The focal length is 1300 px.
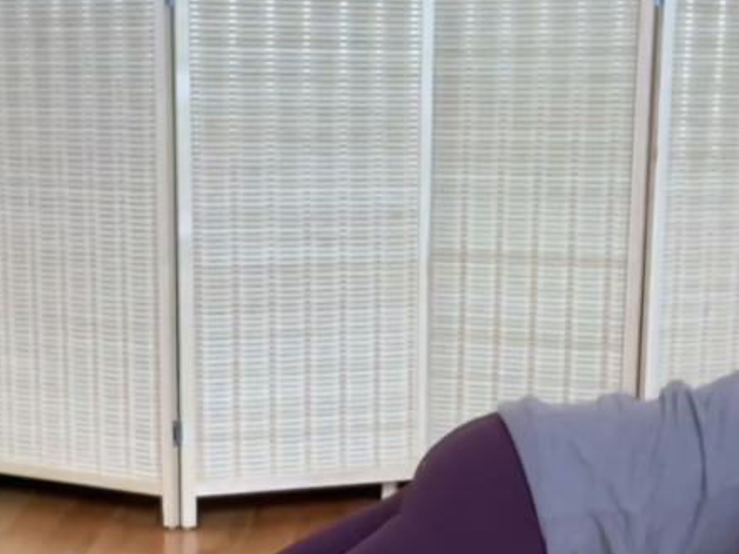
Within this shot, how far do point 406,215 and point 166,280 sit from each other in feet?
1.79

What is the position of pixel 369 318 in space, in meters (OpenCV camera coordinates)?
(0.00, 0.09, 2.90)

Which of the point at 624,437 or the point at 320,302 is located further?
the point at 320,302

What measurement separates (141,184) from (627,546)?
1541mm

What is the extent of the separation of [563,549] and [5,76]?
181 centimetres

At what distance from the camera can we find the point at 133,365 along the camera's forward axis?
111 inches

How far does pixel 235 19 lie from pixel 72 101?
1.29 ft

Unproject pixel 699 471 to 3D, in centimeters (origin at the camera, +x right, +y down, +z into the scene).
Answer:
(39, 23, 154)

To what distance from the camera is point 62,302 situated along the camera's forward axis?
113 inches

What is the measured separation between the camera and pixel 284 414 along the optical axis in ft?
9.41

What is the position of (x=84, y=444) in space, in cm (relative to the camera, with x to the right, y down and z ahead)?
(-64, 37, 288)

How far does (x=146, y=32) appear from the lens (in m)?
2.71

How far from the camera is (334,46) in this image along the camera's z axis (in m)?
2.78

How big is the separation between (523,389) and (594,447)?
1.36 metres

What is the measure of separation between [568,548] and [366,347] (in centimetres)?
139

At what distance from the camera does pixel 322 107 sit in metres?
2.80

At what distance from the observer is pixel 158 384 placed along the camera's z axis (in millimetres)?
2798

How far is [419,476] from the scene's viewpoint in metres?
1.65

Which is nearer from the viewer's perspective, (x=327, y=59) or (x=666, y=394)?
(x=666, y=394)

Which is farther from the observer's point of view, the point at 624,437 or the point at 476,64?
the point at 476,64

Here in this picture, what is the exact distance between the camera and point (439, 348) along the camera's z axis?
2.98 metres
